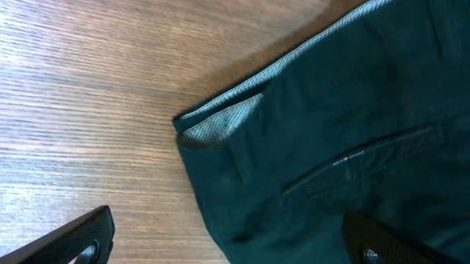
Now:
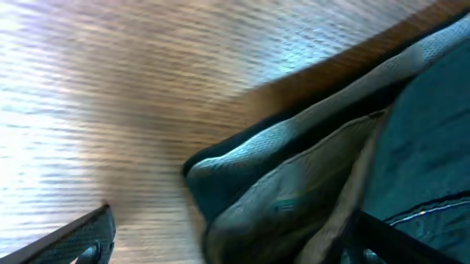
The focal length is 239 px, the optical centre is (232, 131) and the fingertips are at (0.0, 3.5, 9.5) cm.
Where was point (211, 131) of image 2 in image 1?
[188, 99]
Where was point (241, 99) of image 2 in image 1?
[204, 79]
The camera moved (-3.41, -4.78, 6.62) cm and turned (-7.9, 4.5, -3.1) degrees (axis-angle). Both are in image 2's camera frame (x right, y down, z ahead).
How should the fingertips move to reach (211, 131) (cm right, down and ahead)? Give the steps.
In image 1: (188, 99)
Lens distortion: small
Without the rotation = (188, 99) rotated by (7.9, -4.5, 3.1) degrees = (169, 61)
Disparity in y = 61 − 131 = -70 px
Pixels from centre = 61 − 131 = -70 px
Depth = (focal length × move down − pixels from centre × move ahead) ÷ disparity = (239 × (-4.78) − (-70) × 6.62) ÷ (-70) = (-1142.42 − (-463.4)) ÷ (-70) = -679.02 ÷ (-70) = 9.7 cm
Right of the camera = (x − centre x) × depth ÷ focal length = (211 − 232) × 9.7 ÷ 239 = -0.9 cm
Down from the camera = (y − centre y) × depth ÷ focal length = (131 − 131) × 9.7 ÷ 239 = 0.0 cm
From the fingertips = (right, down, depth) − fingertips = (-0.9, 0.0, 9.7) − (0.0, 3.5, 9.5) = (-0.9, -3.5, 0.2) cm
Would the fingertips close on that exact spot? no
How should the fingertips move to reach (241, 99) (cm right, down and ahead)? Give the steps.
In image 1: (204, 79)
Lens distortion: small
Without the rotation = (204, 79) rotated by (7.9, -4.5, 3.1) degrees = (187, 40)
Disparity in y = 40 − 99 = -59 px
Pixels from centre = 40 − 131 = -91 px
Depth = (focal length × move down − pixels from centre × move ahead) ÷ disparity = (239 × (-4.78) − (-91) × 6.62) ÷ (-59) = (-1142.42 − (-602.42)) ÷ (-59) = -540 ÷ (-59) = 9.2 cm
Right of the camera = (x − centre x) × depth ÷ focal length = (241 − 232) × 9.2 ÷ 239 = 0.3 cm
Down from the camera = (y − centre y) × depth ÷ focal length = (99 − 131) × 9.2 ÷ 239 = -1.2 cm
From the fingertips = (right, down, depth) − fingertips = (0.3, -1.2, 9.2) − (0.0, 3.5, 9.5) = (0.3, -4.7, -0.3) cm
Would the fingertips close on that exact spot? no
